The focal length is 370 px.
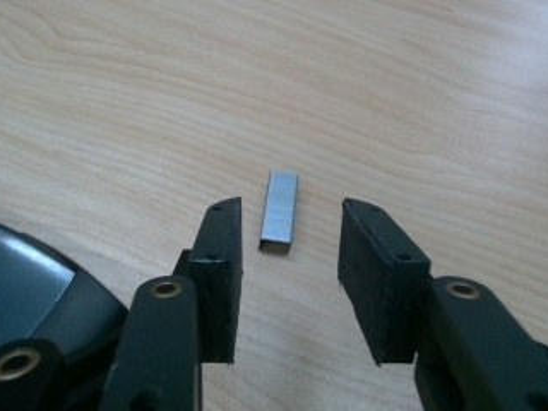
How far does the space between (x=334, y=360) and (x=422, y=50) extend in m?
0.20

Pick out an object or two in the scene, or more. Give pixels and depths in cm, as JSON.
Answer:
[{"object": "table", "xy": [456, 103], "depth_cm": 21.8}]

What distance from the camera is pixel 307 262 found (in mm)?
153

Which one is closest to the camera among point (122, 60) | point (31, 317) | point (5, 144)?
point (31, 317)

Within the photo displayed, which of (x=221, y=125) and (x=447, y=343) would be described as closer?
(x=447, y=343)

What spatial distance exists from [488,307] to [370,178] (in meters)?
0.12

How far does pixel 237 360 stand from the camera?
0.427 feet

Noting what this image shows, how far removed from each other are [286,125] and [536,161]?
0.13 metres

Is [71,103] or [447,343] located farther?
[71,103]

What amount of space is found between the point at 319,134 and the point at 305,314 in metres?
0.10

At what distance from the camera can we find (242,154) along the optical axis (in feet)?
0.59

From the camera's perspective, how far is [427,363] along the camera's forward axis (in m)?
0.07

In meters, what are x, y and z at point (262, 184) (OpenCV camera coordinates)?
(-0.005, -0.010, 0.173)

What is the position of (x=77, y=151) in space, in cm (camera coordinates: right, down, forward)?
(-9.3, -2.6, 17.3)

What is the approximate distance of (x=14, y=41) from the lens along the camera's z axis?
0.21 m

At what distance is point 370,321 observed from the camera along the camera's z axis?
0.08 meters

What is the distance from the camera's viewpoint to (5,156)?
0.17 m

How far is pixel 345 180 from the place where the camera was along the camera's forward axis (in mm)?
179
